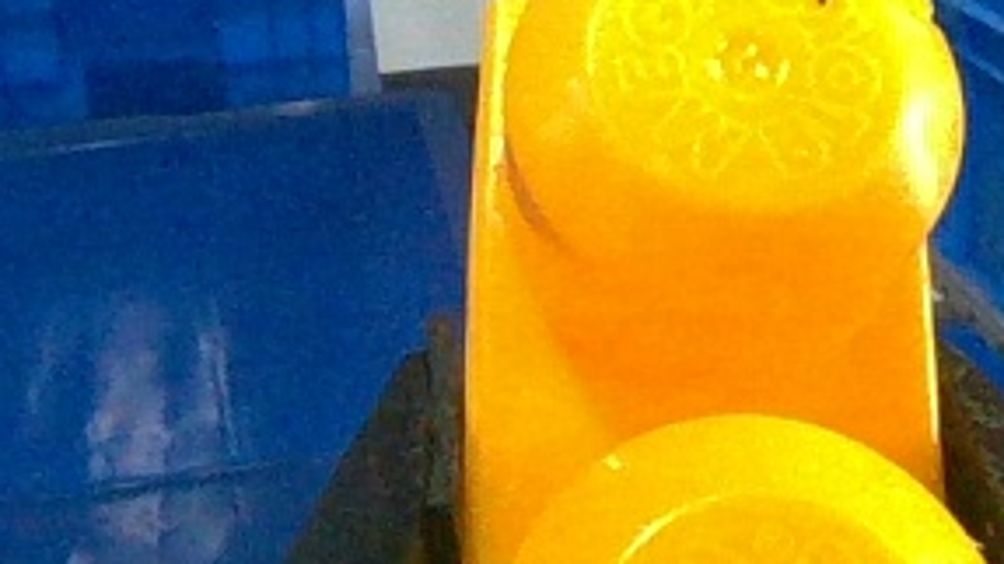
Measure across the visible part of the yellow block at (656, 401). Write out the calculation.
Actual span: about 2.7 cm
Edge pixels: (467, 401), (935, 401)
Apparent span = 935 - 467 = 468 px
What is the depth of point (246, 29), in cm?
100.7
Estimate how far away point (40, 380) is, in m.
0.59
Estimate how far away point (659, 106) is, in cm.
7.2
